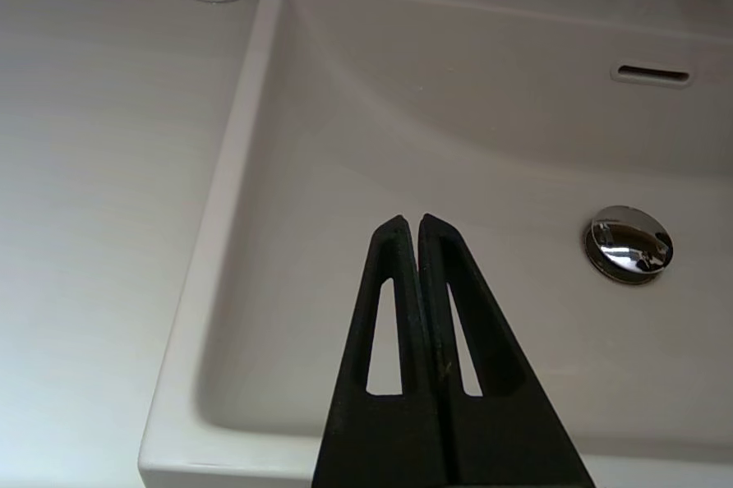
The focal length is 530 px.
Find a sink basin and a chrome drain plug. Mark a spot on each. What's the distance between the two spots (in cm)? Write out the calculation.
Sink basin: at (506, 109), depth ≈ 44.2 cm
Chrome drain plug: at (626, 237), depth ≈ 43.1 cm
Difference across the image ≈ 14.3 cm
Depth difference = 44.2 - 43.1 = 1.1 cm
Total distance = √(difference across the image² + depth difference²) = √(14.3² + 1.1²) = 14.3 cm
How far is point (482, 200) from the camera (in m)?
0.45
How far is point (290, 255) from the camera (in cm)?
33.6
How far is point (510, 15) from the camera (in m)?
0.39
